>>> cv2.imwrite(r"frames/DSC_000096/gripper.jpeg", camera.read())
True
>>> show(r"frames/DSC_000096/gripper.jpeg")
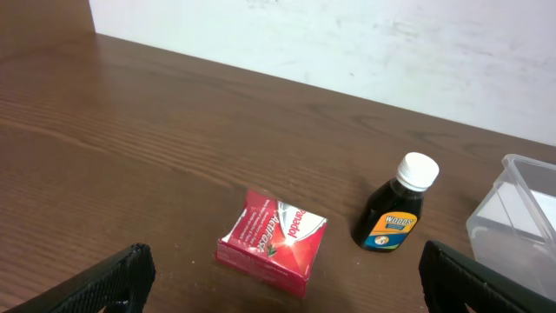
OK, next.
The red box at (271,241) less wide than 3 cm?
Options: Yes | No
No
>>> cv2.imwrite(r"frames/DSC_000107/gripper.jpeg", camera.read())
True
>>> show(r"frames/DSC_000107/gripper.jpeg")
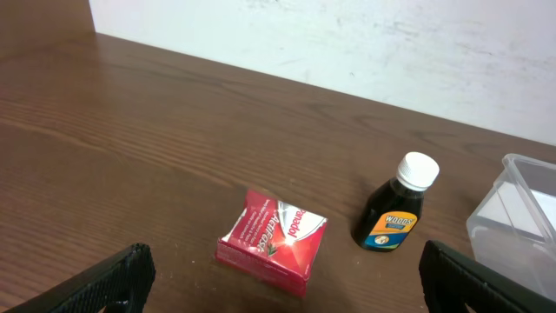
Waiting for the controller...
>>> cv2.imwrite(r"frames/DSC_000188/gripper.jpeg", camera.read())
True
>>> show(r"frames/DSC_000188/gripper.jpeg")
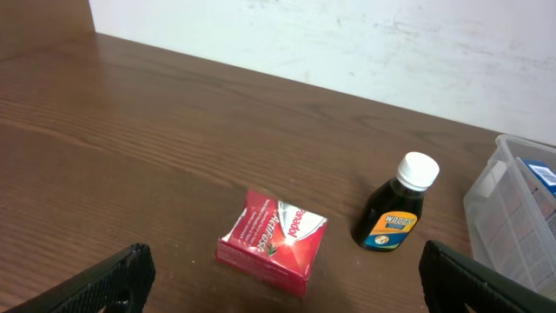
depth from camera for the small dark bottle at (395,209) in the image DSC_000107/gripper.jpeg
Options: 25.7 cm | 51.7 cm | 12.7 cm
25.7 cm
